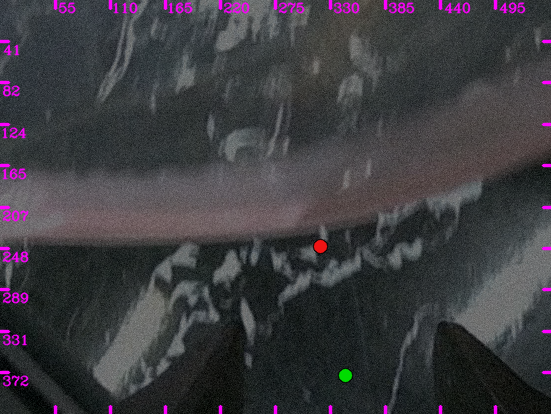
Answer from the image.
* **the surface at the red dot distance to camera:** 26.9 centimeters
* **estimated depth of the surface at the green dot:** 27.7 centimeters
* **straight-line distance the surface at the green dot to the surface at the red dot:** 4.9 centimeters
